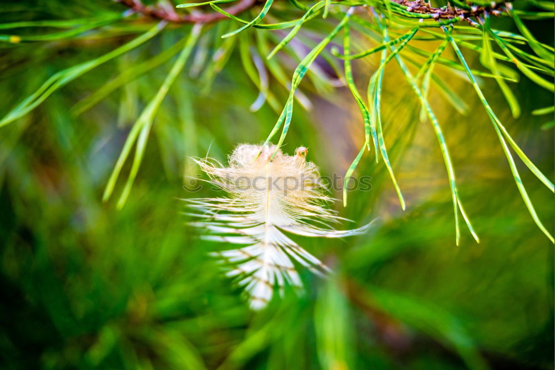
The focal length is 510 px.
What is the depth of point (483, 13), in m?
0.127
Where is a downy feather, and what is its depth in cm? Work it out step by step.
Location: (266, 216)
Opposite edges: (248, 144), (281, 290)
Apparent size = √((281 - 248)² + (290 - 144)²) = 150 px
Actual size ≈ 4.3 cm
Depth = focal length × actual size / apparent size = 510 × 4.3 / 150 = 14.6 cm
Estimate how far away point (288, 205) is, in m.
0.144
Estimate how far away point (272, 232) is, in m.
0.148
